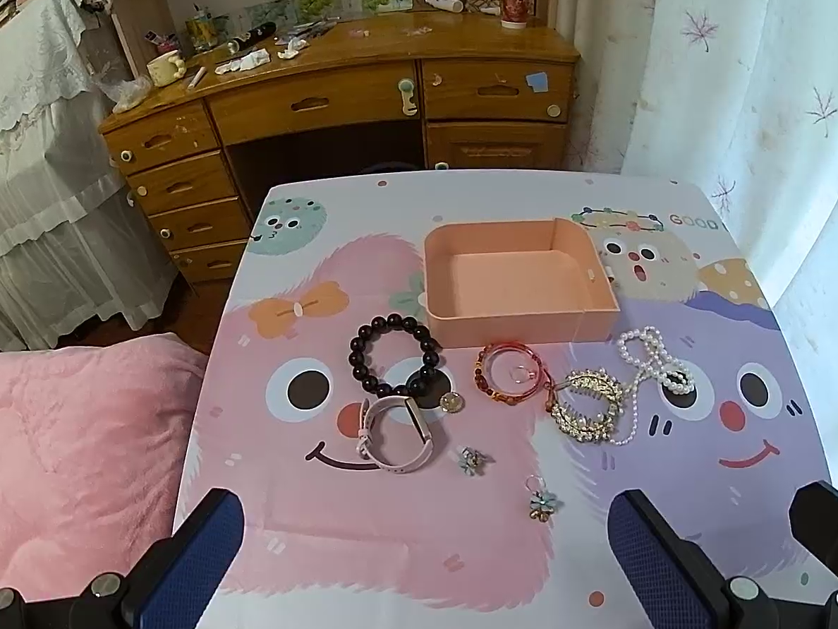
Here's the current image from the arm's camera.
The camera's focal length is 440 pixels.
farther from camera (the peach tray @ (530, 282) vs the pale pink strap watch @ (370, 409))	the peach tray
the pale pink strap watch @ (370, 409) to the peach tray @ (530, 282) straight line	0.22 meters
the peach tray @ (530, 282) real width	0.18 meters
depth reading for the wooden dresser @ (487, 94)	0.80 meters
